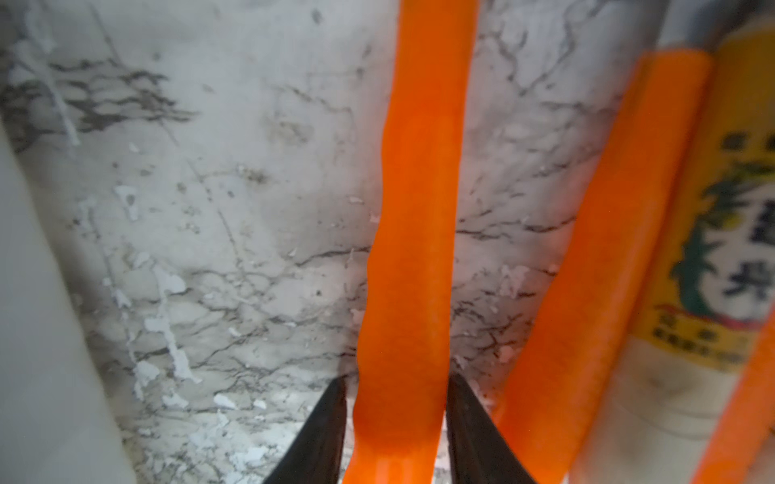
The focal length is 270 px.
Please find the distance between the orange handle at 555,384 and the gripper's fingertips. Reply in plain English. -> Right now, the orange handle at 555,384 is 0.052 meters from the gripper tips.
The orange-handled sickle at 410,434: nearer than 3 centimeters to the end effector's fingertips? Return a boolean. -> true
